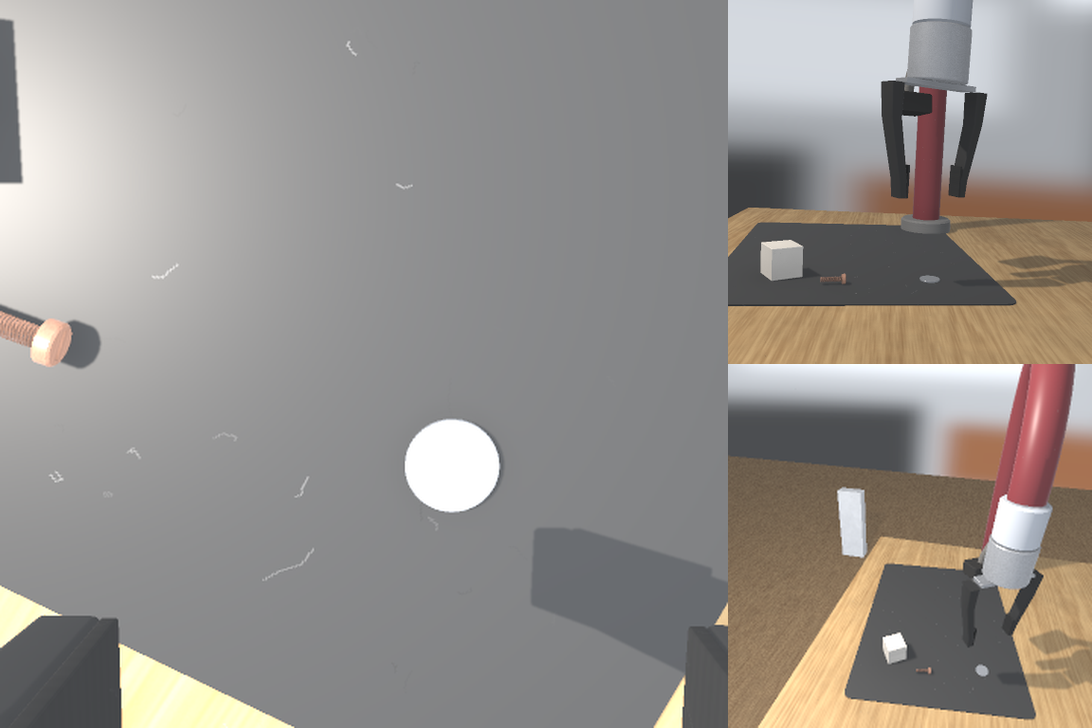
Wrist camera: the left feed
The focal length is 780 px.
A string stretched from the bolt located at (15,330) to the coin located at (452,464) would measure 0.111 metres.
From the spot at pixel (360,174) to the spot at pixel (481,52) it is 0.041 metres.
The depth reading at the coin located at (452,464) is 0.194 metres.
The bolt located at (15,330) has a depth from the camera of 0.192 metres.
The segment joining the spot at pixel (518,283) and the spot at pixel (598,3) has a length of 0.068 metres.
